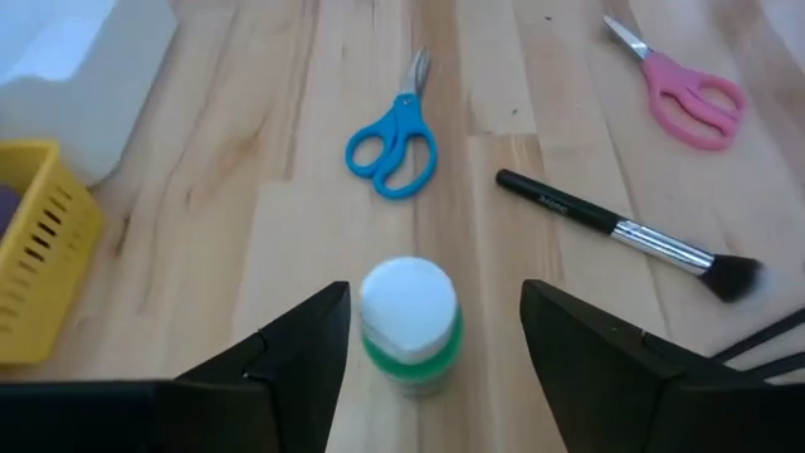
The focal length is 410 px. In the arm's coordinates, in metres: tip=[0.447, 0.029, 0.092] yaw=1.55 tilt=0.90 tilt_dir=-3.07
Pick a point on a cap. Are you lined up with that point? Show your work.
Cap: pixel (409, 316)
Spot straight below the gripper: (442, 301)
Gap right in the picture ≈ -0.009 m
Gap up in the picture ≈ -0.004 m
Picture right, in the arm's axes = (cos(yaw), sin(yaw)) = (cos(1.55), sin(1.55)) = (0.021, 1.000)
Picture up, in the arm's axes = (-sin(yaw), cos(yaw)) = (-1.000, 0.021)
Move = gap right × picture right + gap up × picture up = -0.009 × (0.021, 1.000) + (-0.004) × (-1.000, 0.021) = (0.004, -0.009) m
Goal = tip + move = (0.447, 0.029) + (0.004, -0.009) = (0.451, 0.020) m
Distance to move = √(0.004² + (-0.009)²) = 0.010 m
Lined up (within 0.02 m)? 0.010 < 0.02, so yes
